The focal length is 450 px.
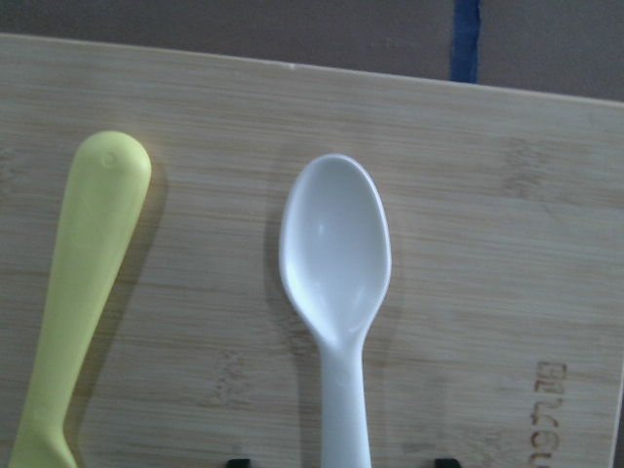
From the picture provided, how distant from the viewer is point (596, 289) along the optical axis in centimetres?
15.1

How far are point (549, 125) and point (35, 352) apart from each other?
17.8 cm

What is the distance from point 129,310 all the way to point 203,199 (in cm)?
4.2

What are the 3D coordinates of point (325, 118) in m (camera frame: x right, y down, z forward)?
(0.004, -0.038, 0.145)

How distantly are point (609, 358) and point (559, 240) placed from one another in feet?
0.14

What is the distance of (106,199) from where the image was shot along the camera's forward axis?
13.4 centimetres

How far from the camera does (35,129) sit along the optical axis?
13.8 centimetres

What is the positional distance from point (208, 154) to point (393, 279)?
0.07m

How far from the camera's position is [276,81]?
0.471ft

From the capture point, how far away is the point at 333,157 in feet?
0.46

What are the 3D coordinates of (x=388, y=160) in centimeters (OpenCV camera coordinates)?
(2.4, -2.5, 14.6)

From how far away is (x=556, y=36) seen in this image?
0.15m

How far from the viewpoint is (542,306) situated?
0.15 meters

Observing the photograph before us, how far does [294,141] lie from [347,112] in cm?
1.9

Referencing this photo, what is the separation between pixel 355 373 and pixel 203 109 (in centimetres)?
9.5

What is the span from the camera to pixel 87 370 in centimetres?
14.2

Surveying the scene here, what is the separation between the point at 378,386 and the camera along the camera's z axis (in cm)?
14.7

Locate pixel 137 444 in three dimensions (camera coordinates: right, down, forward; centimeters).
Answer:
(-5.5, 6.5, 14.3)
